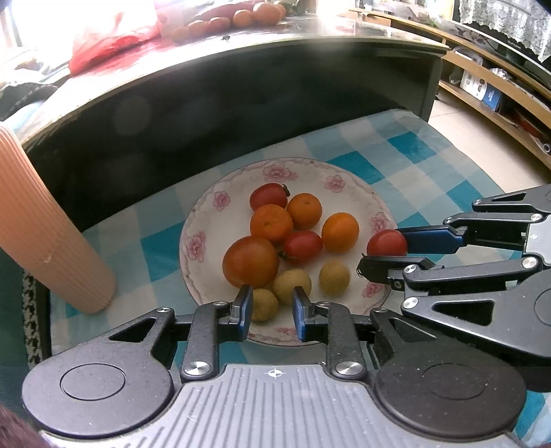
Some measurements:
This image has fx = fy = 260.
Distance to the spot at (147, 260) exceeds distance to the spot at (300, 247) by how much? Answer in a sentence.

Depth-wise, the spot at (147, 260) exceeds the spot at (300, 247) by 3.1 cm.

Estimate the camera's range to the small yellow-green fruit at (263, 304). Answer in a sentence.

The distance from the camera to the small yellow-green fruit at (263, 304) comes out to 17.0 cm.

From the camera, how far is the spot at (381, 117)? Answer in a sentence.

Along the camera's viewing axis, the spot at (381, 117) is 33.0 cm out.

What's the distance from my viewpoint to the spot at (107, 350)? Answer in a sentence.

The spot at (107, 350) has a depth from the camera of 6.0 cm.

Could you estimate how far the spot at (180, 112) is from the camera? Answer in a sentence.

The range from the camera to the spot at (180, 112) is 21.4 cm.

